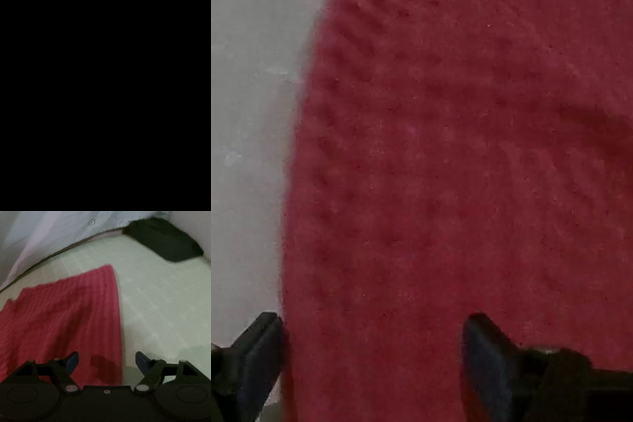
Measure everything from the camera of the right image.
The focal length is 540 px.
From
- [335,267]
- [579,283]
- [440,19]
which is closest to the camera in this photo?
[335,267]

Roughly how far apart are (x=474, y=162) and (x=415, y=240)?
0.048m

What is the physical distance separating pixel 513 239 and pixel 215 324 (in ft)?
0.409

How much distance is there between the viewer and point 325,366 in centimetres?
17.2

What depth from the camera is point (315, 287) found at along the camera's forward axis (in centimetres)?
18.6

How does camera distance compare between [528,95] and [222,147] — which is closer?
[222,147]

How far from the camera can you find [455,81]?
0.800 feet

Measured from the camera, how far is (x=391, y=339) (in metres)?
0.192

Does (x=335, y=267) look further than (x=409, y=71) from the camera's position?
No

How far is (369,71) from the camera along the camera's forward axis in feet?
0.770

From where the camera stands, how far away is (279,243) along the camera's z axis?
19.9 cm

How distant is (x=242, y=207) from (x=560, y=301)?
0.136 metres

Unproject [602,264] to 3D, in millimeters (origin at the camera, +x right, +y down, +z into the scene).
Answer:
(83, 25, 235)

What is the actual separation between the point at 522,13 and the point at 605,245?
135 millimetres

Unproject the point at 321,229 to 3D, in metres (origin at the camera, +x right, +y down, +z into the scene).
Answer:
(-0.037, 0.007, 0.197)

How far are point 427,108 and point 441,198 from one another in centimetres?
4.4

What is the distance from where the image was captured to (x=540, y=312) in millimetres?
215

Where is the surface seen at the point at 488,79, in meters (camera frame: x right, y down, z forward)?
(0.032, -0.062, 0.249)

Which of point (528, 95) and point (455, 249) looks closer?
point (455, 249)

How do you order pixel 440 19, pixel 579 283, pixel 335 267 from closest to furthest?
1. pixel 335 267
2. pixel 579 283
3. pixel 440 19

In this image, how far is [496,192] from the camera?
0.757 feet

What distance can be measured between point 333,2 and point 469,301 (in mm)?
154

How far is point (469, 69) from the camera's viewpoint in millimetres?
248
